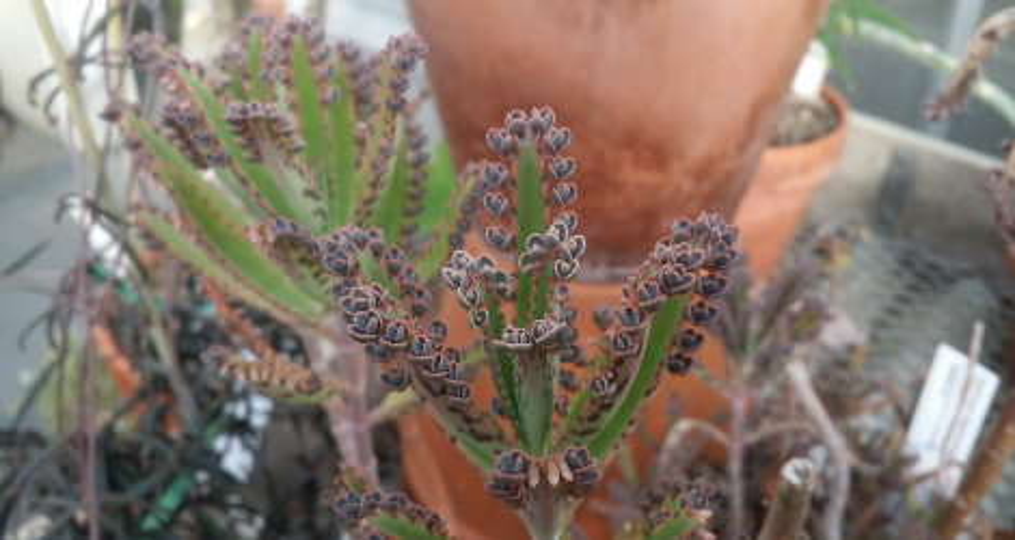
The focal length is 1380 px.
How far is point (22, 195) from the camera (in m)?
0.76
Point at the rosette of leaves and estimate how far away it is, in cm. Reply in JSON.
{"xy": [292, 186], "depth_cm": 45.7}
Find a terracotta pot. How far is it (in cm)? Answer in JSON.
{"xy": [787, 191], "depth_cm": 78.3}
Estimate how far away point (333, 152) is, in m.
0.49
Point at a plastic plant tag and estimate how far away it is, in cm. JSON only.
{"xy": [949, 420], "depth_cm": 60.3}
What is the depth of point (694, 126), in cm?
56.2
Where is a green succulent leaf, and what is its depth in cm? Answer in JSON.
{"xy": [221, 225], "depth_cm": 48.1}
